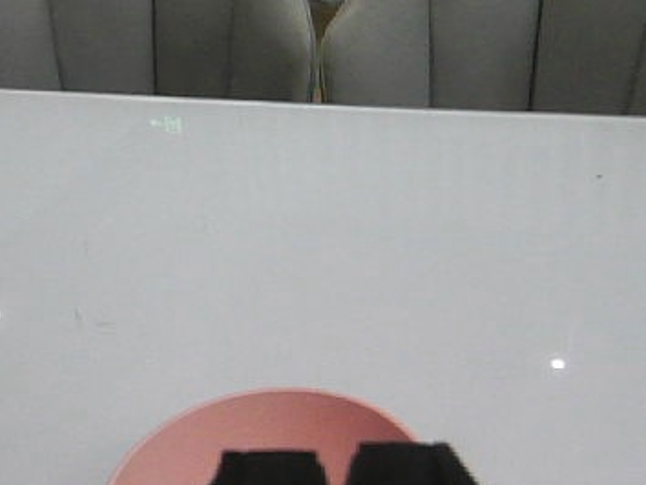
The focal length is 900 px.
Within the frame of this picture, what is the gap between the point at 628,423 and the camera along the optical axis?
46.9 centimetres

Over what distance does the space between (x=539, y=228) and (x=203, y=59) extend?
656mm

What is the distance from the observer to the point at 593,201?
0.689 metres

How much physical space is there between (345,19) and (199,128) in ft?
0.971

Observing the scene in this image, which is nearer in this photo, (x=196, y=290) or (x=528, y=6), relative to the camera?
(x=196, y=290)

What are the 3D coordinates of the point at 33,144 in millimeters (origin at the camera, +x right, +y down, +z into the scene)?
(-267, -90, 835)

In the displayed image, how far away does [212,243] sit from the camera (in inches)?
25.86

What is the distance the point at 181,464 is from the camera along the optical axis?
387 mm

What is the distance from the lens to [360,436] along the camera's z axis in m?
0.393

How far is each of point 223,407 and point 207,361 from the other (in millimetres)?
124

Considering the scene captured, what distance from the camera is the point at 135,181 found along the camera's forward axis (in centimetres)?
75.4

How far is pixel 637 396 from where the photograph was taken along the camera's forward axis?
0.488 metres

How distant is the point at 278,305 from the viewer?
0.581 m

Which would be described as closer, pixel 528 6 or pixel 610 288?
pixel 610 288

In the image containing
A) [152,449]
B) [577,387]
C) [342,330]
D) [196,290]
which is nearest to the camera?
[152,449]

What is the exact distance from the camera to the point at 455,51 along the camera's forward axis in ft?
3.621

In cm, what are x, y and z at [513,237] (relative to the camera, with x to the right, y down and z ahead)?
(13.6, -0.3, 64.4)

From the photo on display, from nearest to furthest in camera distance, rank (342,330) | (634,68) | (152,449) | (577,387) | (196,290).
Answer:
(152,449) < (577,387) < (342,330) < (196,290) < (634,68)

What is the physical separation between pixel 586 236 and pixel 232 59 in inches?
25.22

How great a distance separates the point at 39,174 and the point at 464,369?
43.9cm

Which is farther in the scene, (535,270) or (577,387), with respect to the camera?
(535,270)

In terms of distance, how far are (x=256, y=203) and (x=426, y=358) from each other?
239 mm

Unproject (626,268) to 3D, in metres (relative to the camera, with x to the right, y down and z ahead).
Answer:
(0.202, 0.018, 0.601)
